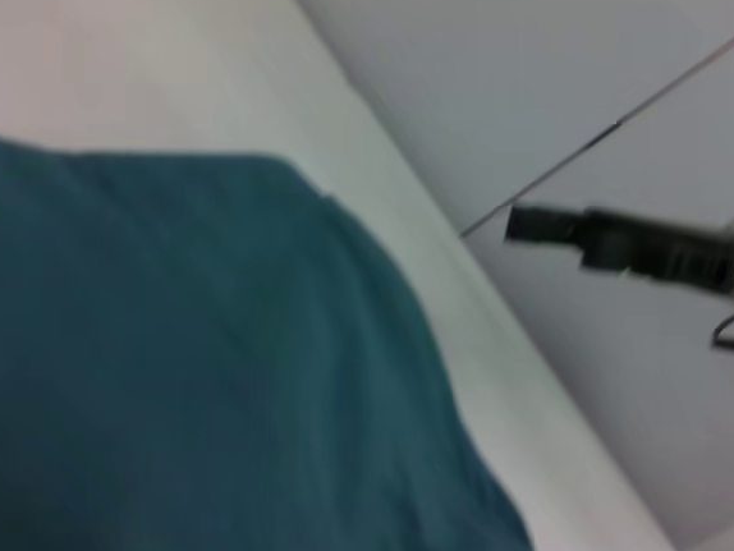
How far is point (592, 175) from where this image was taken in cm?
79.3

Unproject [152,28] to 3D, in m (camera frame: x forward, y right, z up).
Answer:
(0.451, -0.123, 0.143)

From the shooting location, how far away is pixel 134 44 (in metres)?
0.41

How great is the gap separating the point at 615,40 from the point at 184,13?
454mm

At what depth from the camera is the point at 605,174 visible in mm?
789

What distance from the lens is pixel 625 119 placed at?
78.0 cm

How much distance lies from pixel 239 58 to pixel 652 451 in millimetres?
548

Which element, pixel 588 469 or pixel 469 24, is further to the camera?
pixel 469 24

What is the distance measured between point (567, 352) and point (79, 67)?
23.45 inches

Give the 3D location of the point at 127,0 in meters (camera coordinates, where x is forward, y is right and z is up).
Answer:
(0.446, -0.136, 0.157)

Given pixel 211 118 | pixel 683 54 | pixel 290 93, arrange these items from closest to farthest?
pixel 211 118, pixel 290 93, pixel 683 54

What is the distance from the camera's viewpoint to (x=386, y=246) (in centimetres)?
57.4

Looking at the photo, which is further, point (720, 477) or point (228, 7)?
point (720, 477)

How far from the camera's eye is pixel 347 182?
1.946 feet

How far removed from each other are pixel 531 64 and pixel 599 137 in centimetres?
10.5

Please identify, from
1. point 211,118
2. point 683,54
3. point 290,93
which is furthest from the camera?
point 683,54

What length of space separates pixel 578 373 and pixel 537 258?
0.12 meters

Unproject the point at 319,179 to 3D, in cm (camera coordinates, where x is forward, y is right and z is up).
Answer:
(53.7, -3.3, 6.6)

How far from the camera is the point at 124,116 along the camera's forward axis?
350 mm

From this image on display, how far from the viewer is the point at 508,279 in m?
0.83

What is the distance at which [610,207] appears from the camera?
78.7cm

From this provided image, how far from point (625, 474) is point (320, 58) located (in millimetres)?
527

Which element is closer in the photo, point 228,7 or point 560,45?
point 228,7
